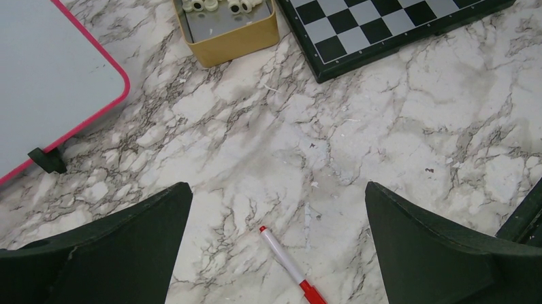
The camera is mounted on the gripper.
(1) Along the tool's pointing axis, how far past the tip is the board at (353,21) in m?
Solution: 0.291
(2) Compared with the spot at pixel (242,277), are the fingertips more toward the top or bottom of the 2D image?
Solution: top
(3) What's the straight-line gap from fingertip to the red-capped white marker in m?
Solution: 0.197
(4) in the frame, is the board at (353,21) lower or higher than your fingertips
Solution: higher
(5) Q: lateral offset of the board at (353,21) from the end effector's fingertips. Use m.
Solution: right 0.090
